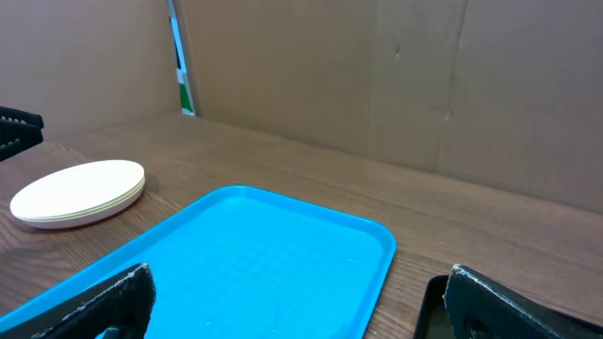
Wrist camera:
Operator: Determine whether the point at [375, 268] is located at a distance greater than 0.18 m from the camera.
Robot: Yes.
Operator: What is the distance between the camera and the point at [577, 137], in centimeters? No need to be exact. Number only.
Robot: 47
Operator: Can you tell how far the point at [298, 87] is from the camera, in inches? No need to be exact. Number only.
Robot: 29
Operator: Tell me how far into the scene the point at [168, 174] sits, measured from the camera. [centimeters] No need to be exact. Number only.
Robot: 61
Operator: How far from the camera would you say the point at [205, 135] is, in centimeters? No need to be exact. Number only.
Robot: 85
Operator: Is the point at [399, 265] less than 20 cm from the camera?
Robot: No.
